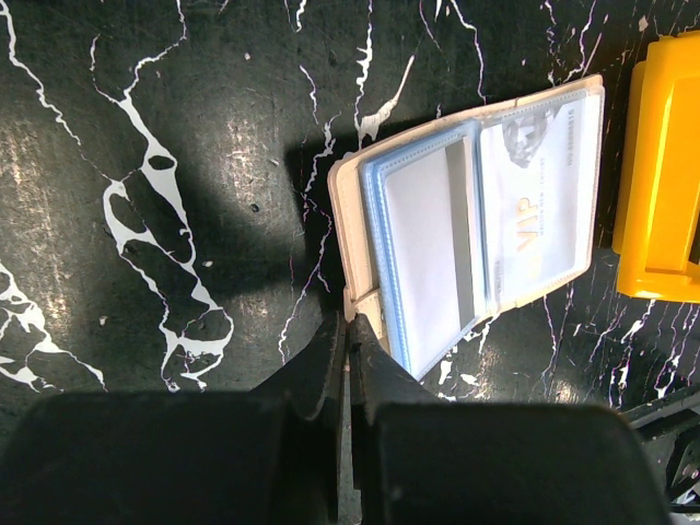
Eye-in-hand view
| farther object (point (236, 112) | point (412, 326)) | point (412, 326) |
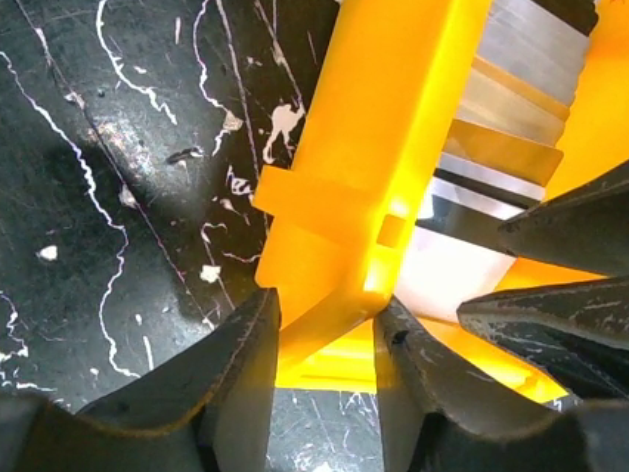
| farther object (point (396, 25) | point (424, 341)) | point (396, 25) |
